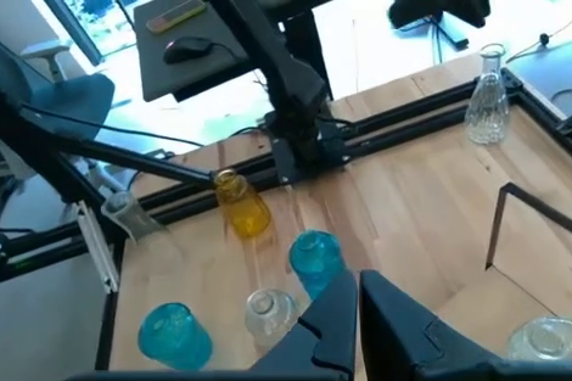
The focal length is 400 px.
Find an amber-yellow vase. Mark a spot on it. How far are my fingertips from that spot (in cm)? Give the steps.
Where the fingertips would meet: pixel (356, 286), depth ≈ 10.9 cm
Amber-yellow vase: pixel (241, 202), depth ≈ 58.8 cm
Ahead = object depth − fingertip depth = 58.8 − 10.9 = 47.9 cm
Right of the fingertips ≈ -12.4 cm
Down from the fingertips ≈ -4.3 cm
Straight-line distance = √(ahead² + right² + down²) = √(47.9² + (-12.4)² + (-4.3)²) = 49.7 cm
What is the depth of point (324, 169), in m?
0.669
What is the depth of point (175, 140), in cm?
85.4
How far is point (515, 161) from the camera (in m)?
0.598
